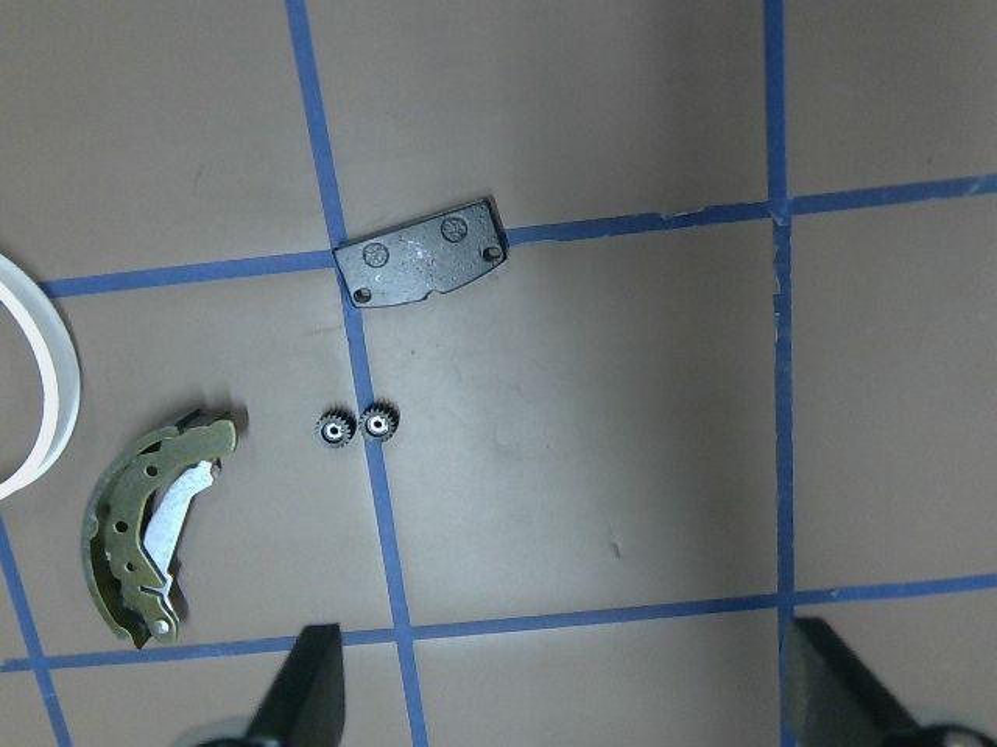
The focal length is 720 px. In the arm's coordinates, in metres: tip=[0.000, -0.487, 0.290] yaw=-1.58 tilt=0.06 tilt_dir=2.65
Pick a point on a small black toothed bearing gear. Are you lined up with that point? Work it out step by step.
Small black toothed bearing gear: at (337, 427)
Going straight down, the gripper lands at: (540, 398)
Error right in the picture ≈ -0.118 m
Error up in the picture ≈ -0.013 m
Picture right, in the arm's axes = (cos(yaw), sin(yaw)) = (cos(-1.58), sin(-1.58)) = (-0.009, -1.000)
Picture up, in the arm's axes = (-sin(yaw), cos(yaw)) = (1.000, -0.009)
Move = error right · picture right + error up · picture up = -0.118 · (-0.009, -1.000) + (-0.013) · (1.000, -0.009) = (-0.012, 0.118) m
New position = tip + move = (0.000, -0.487) + (-0.012, 0.118) = (-0.012, -0.369) m
Distance to move = √((-0.012)² + 0.118²) = 0.119 m
Lined up (within 0.02 m)? 0.119 ≥ 0.02, so no
